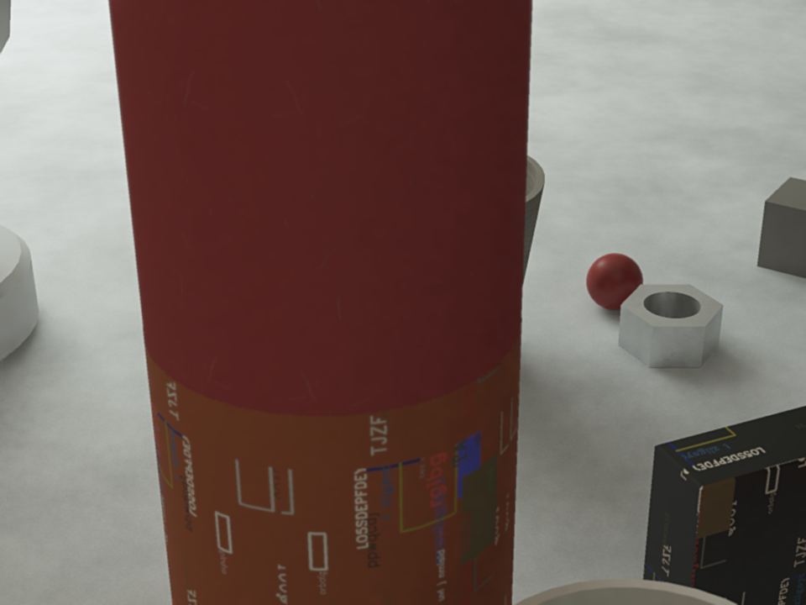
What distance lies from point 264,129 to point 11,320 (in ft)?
1.256

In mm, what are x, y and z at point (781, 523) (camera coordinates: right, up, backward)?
(112, -65, -424)

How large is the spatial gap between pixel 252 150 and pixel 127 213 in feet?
1.659

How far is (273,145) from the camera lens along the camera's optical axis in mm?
268

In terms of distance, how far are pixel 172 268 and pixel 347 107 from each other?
0.055m

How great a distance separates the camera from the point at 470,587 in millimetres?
334

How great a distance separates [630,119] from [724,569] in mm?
496

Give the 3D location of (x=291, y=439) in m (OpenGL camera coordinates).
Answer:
(-0.023, -0.029, -0.299)

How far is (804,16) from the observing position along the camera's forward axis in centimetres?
106.5

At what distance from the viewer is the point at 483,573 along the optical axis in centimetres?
33.6

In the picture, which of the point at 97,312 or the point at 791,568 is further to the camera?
the point at 97,312

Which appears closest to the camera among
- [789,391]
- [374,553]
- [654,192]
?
[374,553]

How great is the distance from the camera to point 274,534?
0.312 m

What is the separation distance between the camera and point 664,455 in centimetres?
41.9

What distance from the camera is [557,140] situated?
2.784 feet

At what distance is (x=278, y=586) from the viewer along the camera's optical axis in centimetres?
31.9

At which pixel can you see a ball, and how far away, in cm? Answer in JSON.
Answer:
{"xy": [613, 280], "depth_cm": 64.5}

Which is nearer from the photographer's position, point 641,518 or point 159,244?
point 159,244
